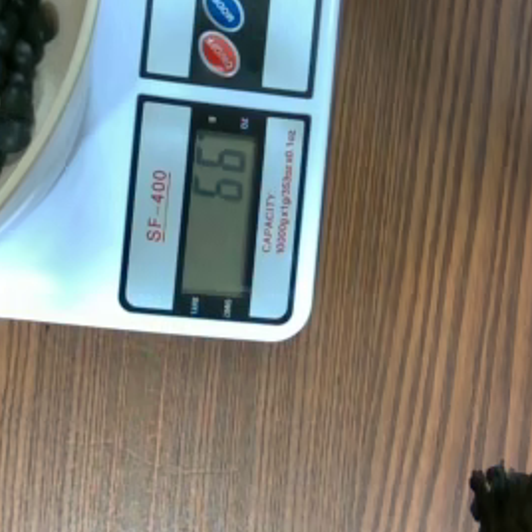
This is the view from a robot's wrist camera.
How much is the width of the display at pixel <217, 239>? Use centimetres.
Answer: A gripper closing on the display at pixel <217, 239> needs an opening of about 2.0 cm.
